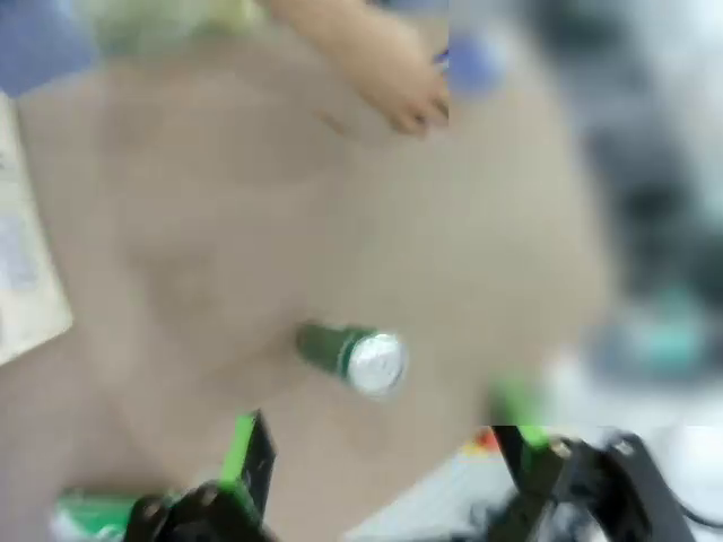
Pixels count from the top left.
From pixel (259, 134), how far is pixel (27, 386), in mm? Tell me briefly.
Straight-line distance, pixel (259, 134) to pixel (27, 386): 360 mm.
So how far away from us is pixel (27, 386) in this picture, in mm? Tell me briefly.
From the lens, pixel (27, 386) is about 288 mm away.
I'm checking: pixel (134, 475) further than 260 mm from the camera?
Yes.
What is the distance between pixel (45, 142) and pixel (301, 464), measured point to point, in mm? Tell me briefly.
distance from pixel (45, 142) to pixel (301, 464) is roughly 440 mm
